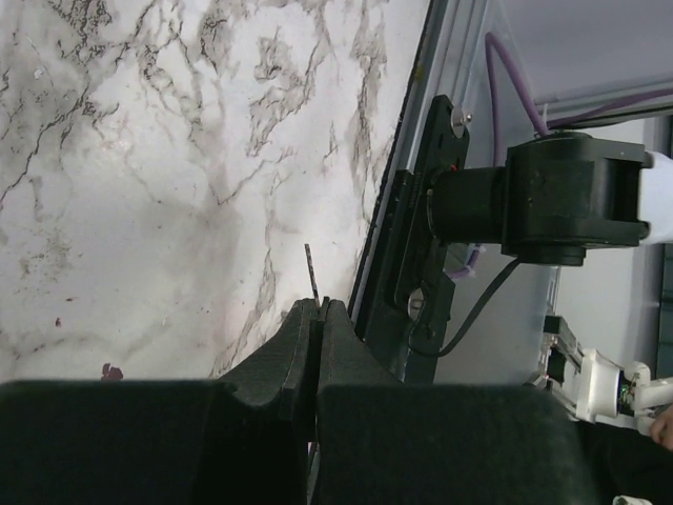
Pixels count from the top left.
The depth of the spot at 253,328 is 22.3 cm.
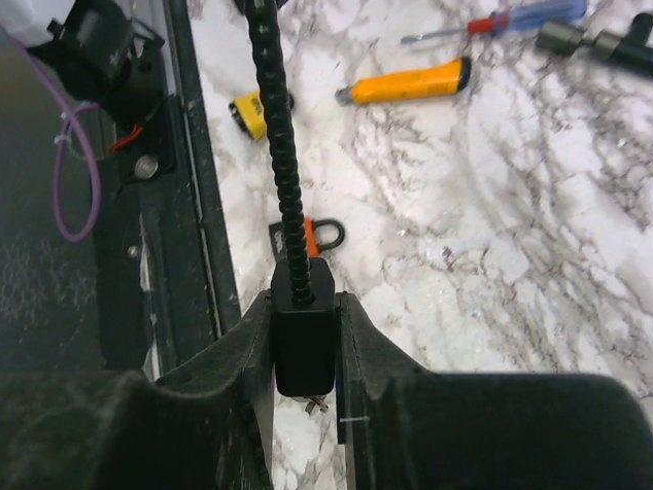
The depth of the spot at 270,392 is 11.2 cm.
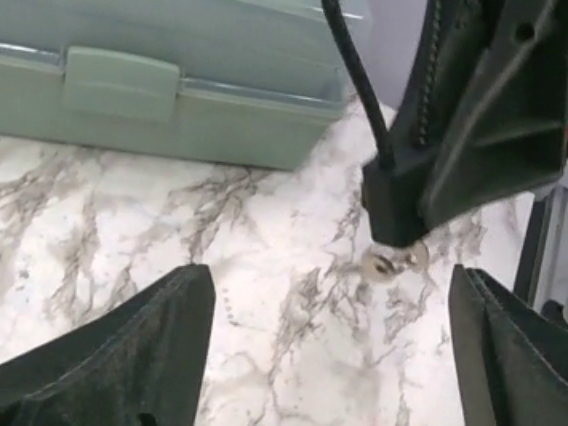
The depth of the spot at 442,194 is 21.8 cm.
